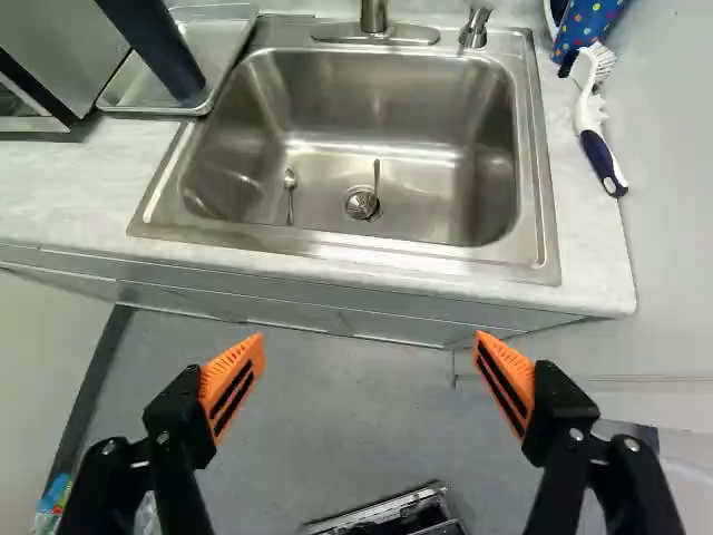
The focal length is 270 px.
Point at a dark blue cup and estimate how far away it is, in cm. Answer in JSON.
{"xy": [156, 51], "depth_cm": 42.2}
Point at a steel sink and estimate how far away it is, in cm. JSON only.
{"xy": [428, 184], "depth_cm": 66.9}
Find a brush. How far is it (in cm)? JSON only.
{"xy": [593, 117], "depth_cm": 42.0}
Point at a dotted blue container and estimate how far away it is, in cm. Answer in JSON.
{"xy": [599, 21], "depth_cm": 40.4}
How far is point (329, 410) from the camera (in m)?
1.123
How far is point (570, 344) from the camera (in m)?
0.448
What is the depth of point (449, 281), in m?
0.362
